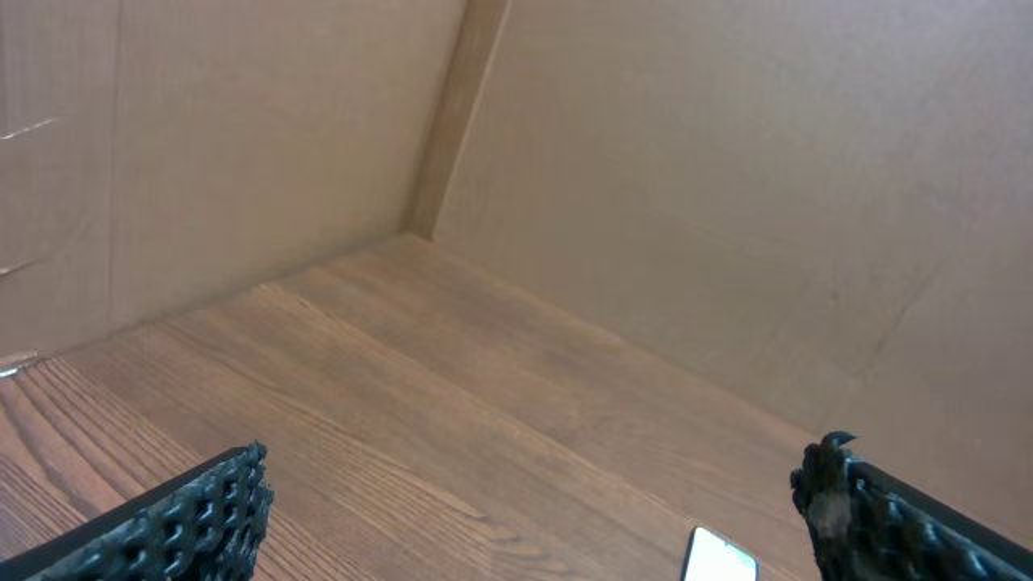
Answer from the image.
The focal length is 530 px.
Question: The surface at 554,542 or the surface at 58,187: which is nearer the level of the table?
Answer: It's the surface at 554,542.

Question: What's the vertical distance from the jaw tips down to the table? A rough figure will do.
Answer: The drop is 37 cm.

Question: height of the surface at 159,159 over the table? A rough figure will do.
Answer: It's 20 cm up.

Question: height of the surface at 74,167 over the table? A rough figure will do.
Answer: Its height is 20 cm.

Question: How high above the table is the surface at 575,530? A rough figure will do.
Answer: Its height is 0 cm.

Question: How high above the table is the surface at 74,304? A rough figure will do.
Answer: It's 5 cm up.

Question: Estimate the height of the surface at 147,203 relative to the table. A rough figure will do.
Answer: It's 15 cm up.

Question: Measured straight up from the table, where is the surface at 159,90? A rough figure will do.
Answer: It's 27 cm up.

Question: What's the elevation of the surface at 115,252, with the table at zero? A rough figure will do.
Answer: Its height is 10 cm.

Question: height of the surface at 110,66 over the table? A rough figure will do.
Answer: It's 29 cm up.

